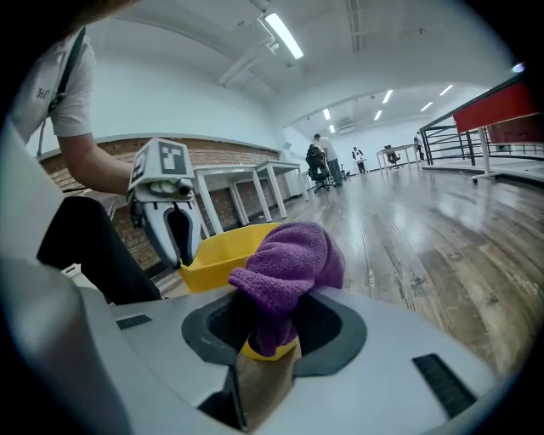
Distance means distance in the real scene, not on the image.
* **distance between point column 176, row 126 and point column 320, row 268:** 81.3 in
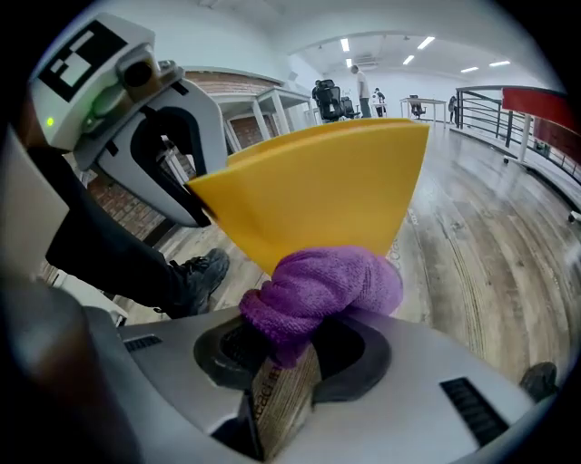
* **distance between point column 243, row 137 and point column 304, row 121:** 77.6 in
